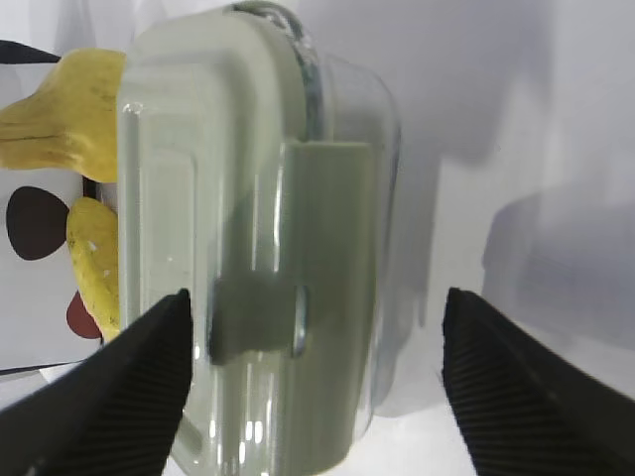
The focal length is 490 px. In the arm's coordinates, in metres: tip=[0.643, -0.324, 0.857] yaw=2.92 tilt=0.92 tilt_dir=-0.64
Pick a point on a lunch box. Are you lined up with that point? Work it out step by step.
Lunch box: at (258, 248)
Where the gripper would land if lowered straight down: (315, 322)
Gap right in the picture ≈ -0.002 m
Gap up in the picture ≈ 0.020 m
Picture right, in the arm's axes = (cos(yaw), sin(yaw)) = (cos(2.92), sin(2.92)) = (-0.976, 0.220)
Picture up, in the arm's axes = (-sin(yaw), cos(yaw)) = (-0.220, -0.976)
Move = gap right · picture right + gap up · picture up = -0.002 · (-0.976, 0.220) + 0.020 · (-0.220, -0.976) = (-0.002, -0.020) m
Goal = tip + move = (0.643, -0.324) + (-0.002, -0.020) = (0.641, -0.344) m
Length of the move = √((-0.002)² + (-0.020)²) = 0.02010 m
Lined up (within 0.02 m)? 0.02010 ≥ 0.02, so no
